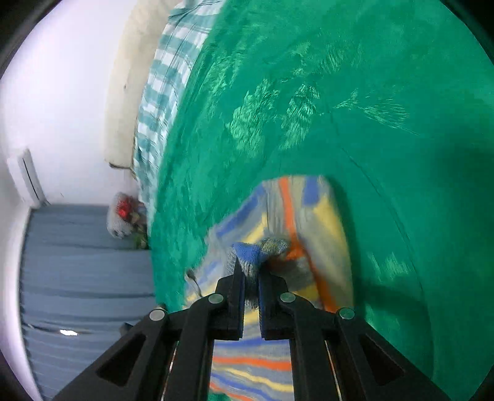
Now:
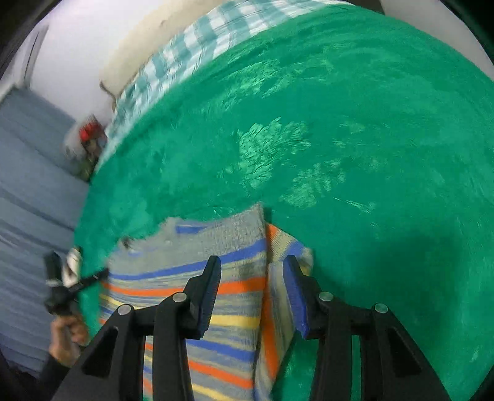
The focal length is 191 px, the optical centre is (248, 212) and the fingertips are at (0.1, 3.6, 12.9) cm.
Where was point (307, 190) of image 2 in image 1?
[296, 126]
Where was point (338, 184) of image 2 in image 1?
[316, 101]
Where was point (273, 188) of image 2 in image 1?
[270, 146]
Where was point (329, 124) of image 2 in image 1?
[283, 63]
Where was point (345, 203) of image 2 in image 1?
[331, 111]
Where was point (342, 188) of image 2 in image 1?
[322, 101]
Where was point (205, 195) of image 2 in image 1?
[226, 191]
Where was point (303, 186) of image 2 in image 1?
[291, 125]
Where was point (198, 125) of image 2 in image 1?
[199, 142]
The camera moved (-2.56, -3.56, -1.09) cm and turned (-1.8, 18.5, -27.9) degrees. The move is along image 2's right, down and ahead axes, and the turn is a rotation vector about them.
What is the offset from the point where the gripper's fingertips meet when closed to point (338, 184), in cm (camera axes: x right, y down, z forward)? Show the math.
Match in image 1: (316, 101)
Lens distortion: too large to triangulate
Depth ≈ 13.0 cm
Right of the camera ≈ 6.7 cm
Down from the camera ≈ -2.1 cm
Offset = (right, down, depth) - fingertips = (6.7, -2.1, 13.0) - (0.1, 3.6, 12.9) = (6.6, -5.7, 0.1) cm
Between the fingers? no
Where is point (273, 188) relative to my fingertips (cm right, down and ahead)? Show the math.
Match in image 1: (270, 146)
Lens distortion: small
Corrected for the turn = (270, 146) rotated by (1.8, -18.5, 27.9) degrees = (240, 143)
Parallax in y = 143 - 188 = -45 px
Pixels from centre = 143 - 212 = -69 px
Depth = (focal length * move down - pixels from centre * move ahead) / parallax = (191 * (-3.56) - (-69) * (-1.09)) / (-45) = (-679.96 - 75.21) / (-45) = -755.17 / (-45) = 16.8 cm
Right of the camera = (x - centre x) * depth / focal length = (273 - 248) * 16.8 / 191 = 2.2 cm
Down from the camera = (y - centre y) * depth / focal length = (188 - 212) * 16.8 / 191 = -2.1 cm
Offset = (right, down, depth) - fingertips = (2.2, -2.1, 16.8) - (0.1, 3.6, 12.9) = (2.1, -5.7, 3.9) cm
Between the fingers? no
